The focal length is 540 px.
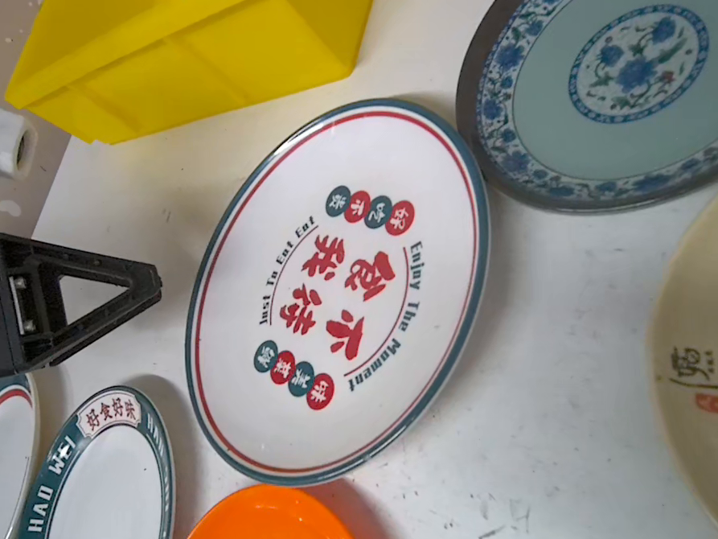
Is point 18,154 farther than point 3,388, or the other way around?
point 3,388

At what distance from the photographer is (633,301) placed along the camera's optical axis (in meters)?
0.210

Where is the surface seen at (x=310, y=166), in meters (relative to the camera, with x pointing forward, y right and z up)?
(0.341, -0.030, 0.058)

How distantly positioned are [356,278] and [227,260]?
0.332 ft

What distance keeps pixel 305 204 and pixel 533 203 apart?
0.153 m

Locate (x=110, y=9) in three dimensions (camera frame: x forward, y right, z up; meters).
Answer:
(0.581, -0.261, 0.252)

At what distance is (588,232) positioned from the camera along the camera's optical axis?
0.232m

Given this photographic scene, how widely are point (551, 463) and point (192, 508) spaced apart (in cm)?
21.3

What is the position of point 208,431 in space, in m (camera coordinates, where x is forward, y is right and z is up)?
(0.293, -0.084, -0.085)

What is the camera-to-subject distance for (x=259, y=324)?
33.3 cm

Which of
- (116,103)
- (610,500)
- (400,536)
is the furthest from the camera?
(116,103)

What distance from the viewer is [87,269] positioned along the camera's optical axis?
0.300 m

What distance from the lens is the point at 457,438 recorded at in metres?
0.231

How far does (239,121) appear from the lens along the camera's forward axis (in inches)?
17.14

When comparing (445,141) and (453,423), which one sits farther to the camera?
(445,141)

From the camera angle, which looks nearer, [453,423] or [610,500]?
[610,500]

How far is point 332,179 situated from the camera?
0.334 m

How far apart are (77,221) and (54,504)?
0.281 metres

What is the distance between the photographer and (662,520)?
0.583 feet

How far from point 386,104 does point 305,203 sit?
0.257ft

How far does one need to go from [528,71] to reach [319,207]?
0.135 meters

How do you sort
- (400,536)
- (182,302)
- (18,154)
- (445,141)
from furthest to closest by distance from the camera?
1. (182,302)
2. (18,154)
3. (445,141)
4. (400,536)

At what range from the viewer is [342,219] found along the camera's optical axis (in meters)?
0.323
